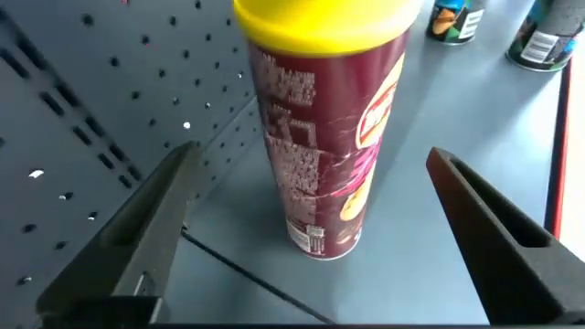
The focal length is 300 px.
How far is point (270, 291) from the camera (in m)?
0.25
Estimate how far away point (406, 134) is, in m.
0.34
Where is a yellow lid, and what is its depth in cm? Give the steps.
Location: (317, 27)
Edge pixels: (243, 27), (407, 27)
Span in the image = 407 - 243 = 164 px
Physical span: about 5.8 cm
Distance = focal length * physical span / span in the image = 300 * 5.8 / 164 = 10.6 cm
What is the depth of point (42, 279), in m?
0.20
